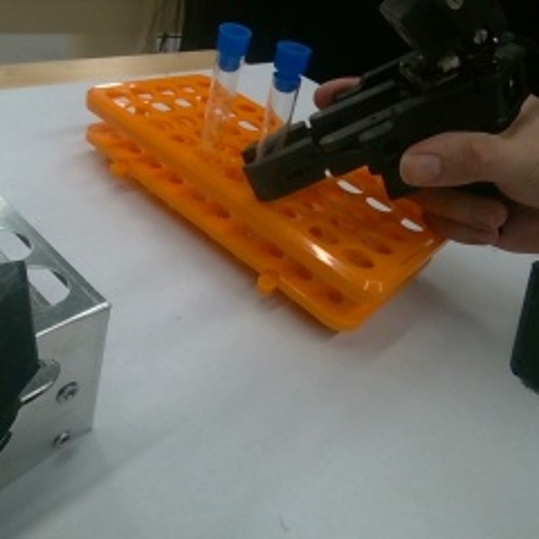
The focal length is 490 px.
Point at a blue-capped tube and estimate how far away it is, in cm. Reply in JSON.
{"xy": [293, 55], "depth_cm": 23.1}
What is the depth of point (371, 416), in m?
0.24
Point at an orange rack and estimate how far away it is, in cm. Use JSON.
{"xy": [335, 243], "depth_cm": 26.7}
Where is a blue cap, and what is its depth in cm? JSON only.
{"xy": [234, 39], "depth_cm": 24.2}
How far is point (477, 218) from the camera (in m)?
0.27
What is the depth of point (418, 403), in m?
0.26
